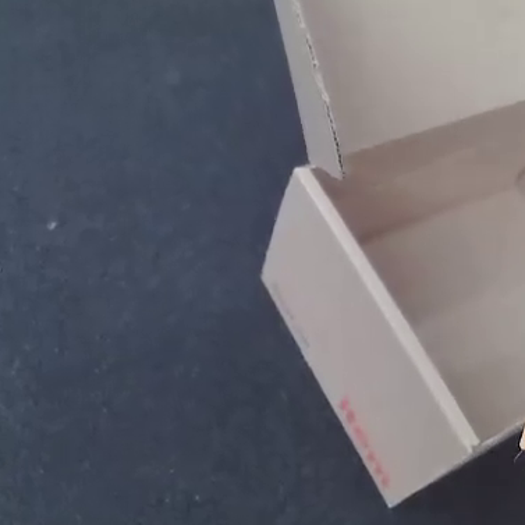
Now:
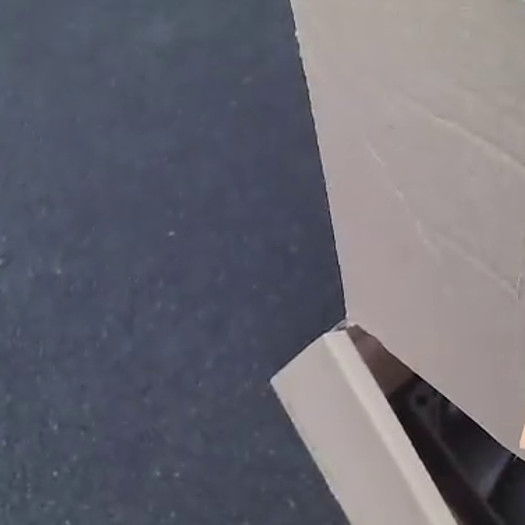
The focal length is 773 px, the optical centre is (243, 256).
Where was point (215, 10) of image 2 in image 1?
[213, 57]
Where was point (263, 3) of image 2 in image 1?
[250, 53]
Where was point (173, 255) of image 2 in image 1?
[188, 218]
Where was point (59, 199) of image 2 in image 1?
[101, 180]
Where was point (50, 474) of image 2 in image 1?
[93, 372]
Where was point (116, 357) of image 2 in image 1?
[145, 286]
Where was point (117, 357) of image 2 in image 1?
[146, 286]
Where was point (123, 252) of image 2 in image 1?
[150, 216]
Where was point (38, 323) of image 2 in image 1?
[85, 263]
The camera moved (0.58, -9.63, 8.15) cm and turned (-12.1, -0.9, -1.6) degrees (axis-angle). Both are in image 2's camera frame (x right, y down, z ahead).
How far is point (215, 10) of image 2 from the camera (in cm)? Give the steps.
In image 1: (213, 57)
Lens distortion: too large to triangulate
Depth ≈ 31.4 cm
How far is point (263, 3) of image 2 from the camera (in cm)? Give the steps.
In image 1: (250, 53)
Lens distortion: too large to triangulate
Depth ≈ 31.9 cm
